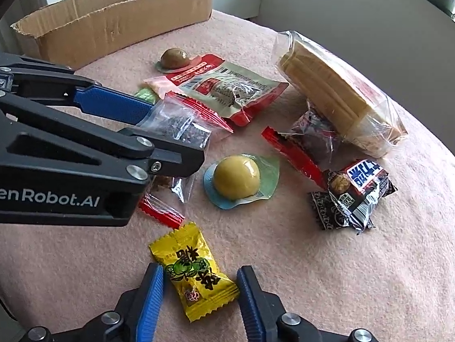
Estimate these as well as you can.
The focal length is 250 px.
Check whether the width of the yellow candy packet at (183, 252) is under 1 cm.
No.

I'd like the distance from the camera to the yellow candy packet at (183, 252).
~12.5 cm.

